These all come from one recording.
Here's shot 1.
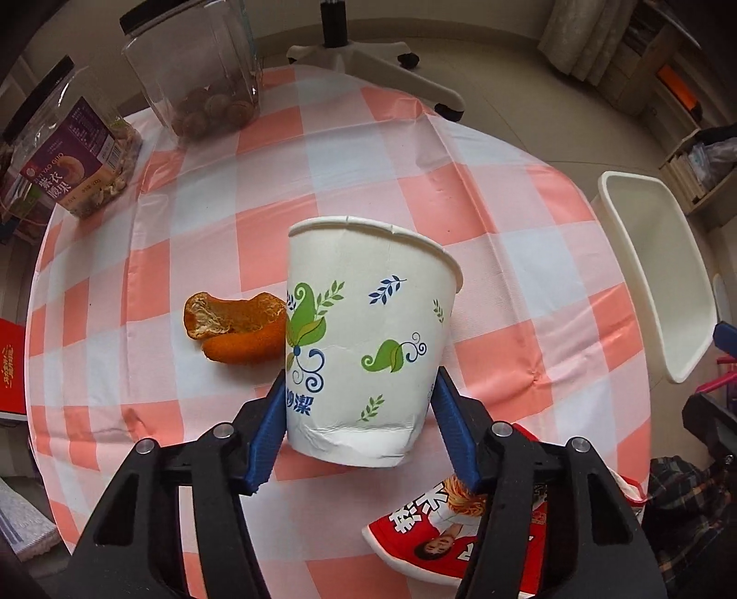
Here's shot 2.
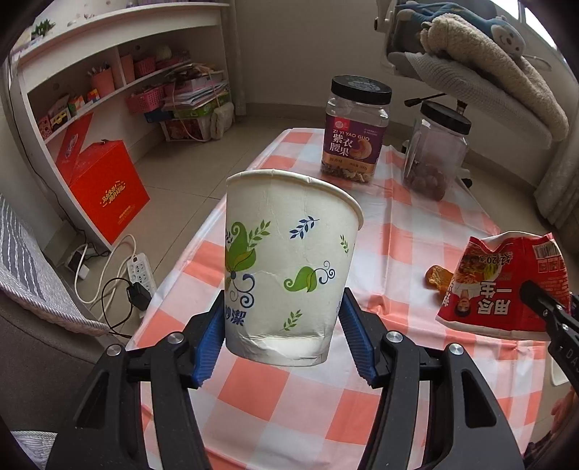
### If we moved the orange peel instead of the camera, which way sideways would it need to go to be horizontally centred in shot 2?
Left.

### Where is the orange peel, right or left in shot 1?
Left.

